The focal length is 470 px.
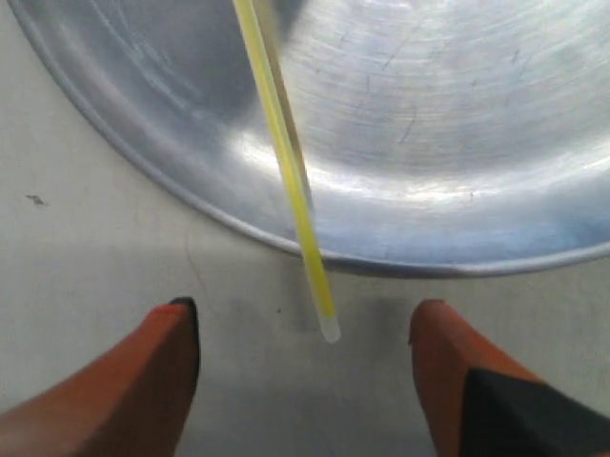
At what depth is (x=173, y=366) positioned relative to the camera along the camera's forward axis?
0.324 ft

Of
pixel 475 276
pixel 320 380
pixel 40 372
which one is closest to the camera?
pixel 475 276

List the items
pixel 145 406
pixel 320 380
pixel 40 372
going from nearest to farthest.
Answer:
pixel 145 406, pixel 320 380, pixel 40 372

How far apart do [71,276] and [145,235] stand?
3.3cm

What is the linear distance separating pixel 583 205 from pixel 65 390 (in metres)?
0.124

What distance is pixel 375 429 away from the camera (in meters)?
0.153

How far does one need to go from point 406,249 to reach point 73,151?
113mm

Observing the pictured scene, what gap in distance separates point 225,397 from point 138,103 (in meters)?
0.101

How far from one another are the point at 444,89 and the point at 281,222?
59 millimetres

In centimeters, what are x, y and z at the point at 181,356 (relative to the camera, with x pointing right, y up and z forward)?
(-2.7, -3.3, 10.3)

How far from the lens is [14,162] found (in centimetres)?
16.4

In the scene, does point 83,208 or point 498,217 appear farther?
point 83,208

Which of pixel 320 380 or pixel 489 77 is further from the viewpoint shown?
pixel 320 380

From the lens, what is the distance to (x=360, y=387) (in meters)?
0.151

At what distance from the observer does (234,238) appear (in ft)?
0.496

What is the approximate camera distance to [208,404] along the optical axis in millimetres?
164

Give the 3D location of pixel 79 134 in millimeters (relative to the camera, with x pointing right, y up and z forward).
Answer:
(-74, 24, 156)

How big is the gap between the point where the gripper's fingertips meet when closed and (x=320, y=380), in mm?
42

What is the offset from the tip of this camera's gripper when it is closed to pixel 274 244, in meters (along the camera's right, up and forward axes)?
(-0.010, 0.021, 0.019)

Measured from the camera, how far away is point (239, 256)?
0.498 ft

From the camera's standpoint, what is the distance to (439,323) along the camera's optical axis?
0.102 m

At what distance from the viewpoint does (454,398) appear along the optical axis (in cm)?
9.2

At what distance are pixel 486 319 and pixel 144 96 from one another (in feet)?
0.399

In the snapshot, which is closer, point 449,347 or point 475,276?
point 449,347

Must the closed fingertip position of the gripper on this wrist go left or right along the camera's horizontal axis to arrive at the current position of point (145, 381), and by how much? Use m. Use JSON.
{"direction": "left", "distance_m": 0.030}

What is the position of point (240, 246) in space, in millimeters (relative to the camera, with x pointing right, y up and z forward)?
(-20, -12, 151)

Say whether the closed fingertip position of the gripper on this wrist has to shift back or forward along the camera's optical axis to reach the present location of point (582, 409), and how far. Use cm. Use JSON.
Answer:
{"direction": "back", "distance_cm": 4.7}
